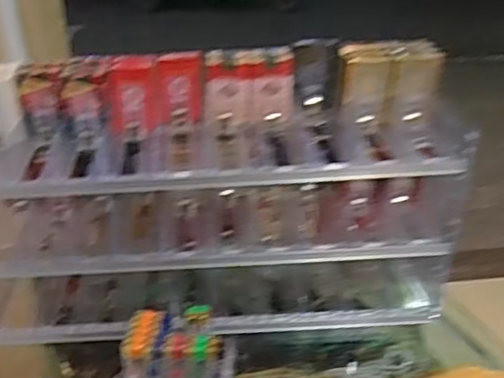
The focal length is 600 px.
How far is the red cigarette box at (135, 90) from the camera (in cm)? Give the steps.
Edges: (135, 55), (138, 135)
Real size ≈ 10.8 cm
Apparent size = √((138 − 135)² + (135 − 55)²) = 80 px
Depth = focal length × real size / apparent size = 600 × 10.8 / 80 = 81.0 cm
